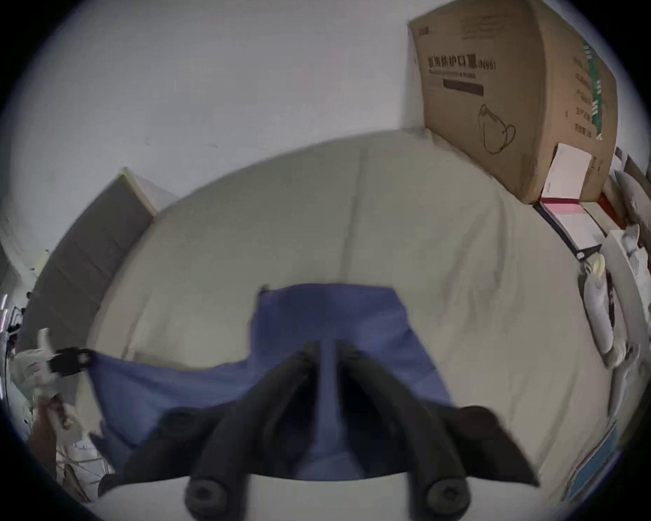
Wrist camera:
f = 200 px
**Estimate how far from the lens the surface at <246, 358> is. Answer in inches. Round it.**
9 inches

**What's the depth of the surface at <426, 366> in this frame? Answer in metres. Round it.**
0.17 metres

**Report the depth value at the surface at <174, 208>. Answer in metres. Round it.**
0.79 metres

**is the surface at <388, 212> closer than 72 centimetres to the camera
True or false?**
true

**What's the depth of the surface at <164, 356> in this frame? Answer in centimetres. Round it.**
25 centimetres

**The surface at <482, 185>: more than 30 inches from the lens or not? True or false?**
false

